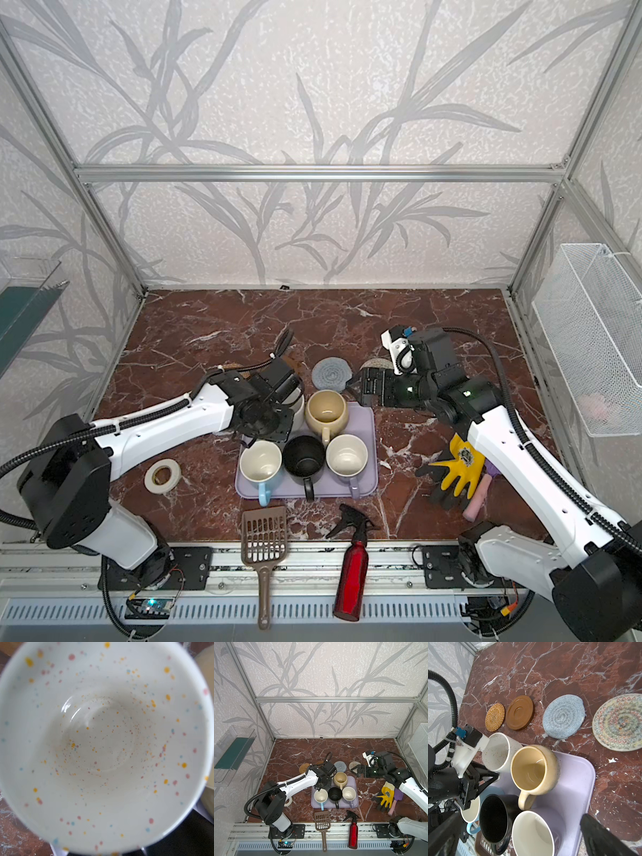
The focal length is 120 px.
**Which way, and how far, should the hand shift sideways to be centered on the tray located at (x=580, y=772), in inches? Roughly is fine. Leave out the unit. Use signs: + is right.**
+5

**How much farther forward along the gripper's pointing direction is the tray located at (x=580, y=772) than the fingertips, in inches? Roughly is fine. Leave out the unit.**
6

